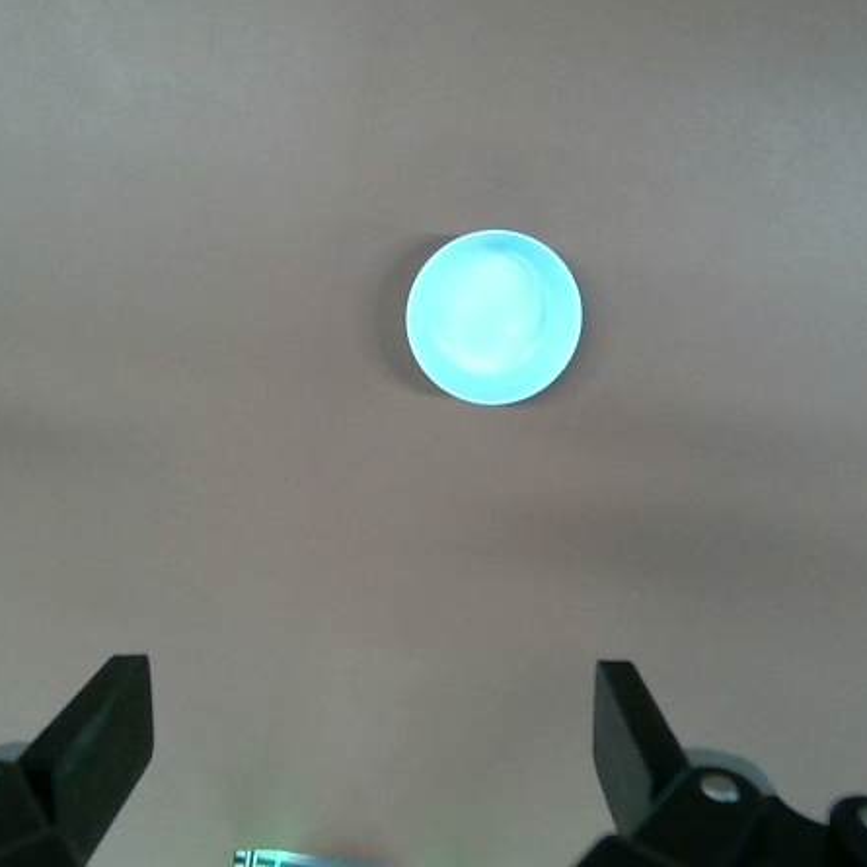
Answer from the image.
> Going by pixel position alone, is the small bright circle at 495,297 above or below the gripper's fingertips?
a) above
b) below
a)
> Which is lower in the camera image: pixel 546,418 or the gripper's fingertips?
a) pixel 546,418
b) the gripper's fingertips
b)
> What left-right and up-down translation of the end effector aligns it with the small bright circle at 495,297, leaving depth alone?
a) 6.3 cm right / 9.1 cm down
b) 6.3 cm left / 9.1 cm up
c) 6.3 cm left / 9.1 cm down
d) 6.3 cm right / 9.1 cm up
d)
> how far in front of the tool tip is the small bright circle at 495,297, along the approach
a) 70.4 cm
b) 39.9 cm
b)
